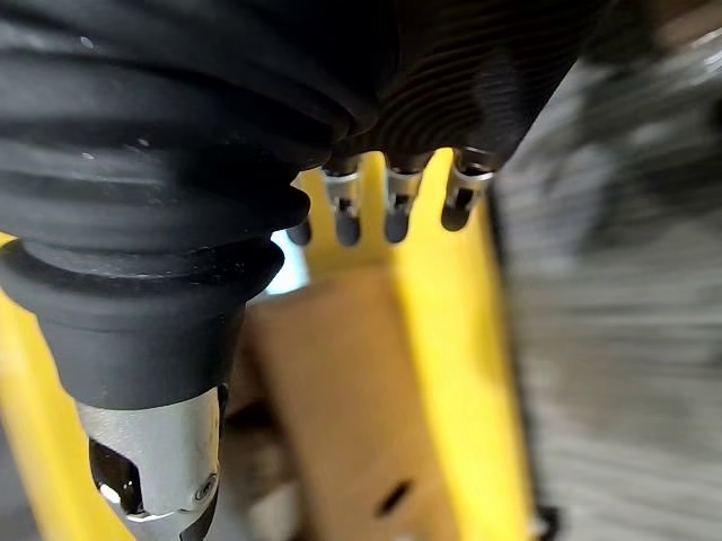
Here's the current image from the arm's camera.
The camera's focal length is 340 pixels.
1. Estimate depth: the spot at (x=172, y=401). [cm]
7.0 centimeters
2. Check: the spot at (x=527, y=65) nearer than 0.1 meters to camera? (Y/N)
Y
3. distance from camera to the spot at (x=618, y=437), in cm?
66.8 centimeters
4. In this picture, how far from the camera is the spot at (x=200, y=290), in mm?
61 millimeters
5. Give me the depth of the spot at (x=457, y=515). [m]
0.702 meters
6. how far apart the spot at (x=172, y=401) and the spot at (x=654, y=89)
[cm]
68.3 centimeters
